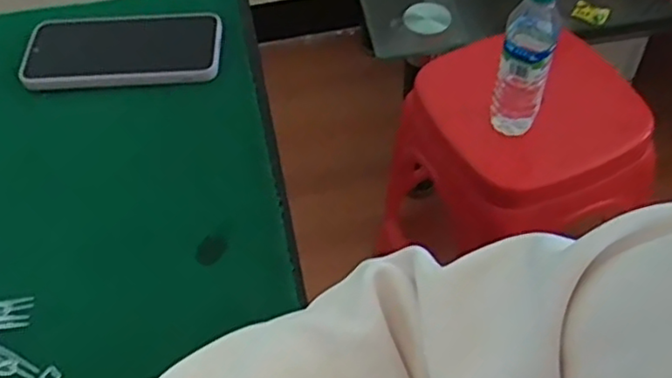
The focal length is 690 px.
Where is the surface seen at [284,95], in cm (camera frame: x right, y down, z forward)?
(-13.1, -24.1, 180.0)

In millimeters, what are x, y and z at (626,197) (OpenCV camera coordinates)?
(385, 11, 893)

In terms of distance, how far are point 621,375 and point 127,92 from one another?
17.47 inches

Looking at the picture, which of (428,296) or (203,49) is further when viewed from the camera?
(203,49)

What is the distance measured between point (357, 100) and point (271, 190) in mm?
1267

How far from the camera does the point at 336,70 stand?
173.9 cm

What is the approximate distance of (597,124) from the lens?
0.925 meters

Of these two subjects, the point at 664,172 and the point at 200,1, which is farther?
the point at 664,172

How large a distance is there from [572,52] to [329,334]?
0.732 meters

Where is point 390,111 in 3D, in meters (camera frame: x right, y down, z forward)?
(0.136, -0.192, 1.704)

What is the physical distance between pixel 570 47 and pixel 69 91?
2.215 feet

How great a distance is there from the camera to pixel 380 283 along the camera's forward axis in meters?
0.359

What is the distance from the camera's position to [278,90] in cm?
178.6

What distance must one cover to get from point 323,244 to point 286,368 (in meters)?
1.092

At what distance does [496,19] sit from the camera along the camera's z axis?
1.301 meters

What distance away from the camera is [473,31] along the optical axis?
55.16 inches

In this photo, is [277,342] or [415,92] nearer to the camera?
[277,342]

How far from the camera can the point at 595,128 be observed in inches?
36.66

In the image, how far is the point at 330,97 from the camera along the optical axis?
176.0 centimetres

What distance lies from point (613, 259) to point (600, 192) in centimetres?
64.8

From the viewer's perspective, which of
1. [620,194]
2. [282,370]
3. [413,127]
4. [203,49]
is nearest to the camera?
[282,370]

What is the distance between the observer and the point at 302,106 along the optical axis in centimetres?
179.8

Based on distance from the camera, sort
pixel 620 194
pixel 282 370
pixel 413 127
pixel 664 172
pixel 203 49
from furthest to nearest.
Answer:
pixel 664 172
pixel 413 127
pixel 620 194
pixel 203 49
pixel 282 370
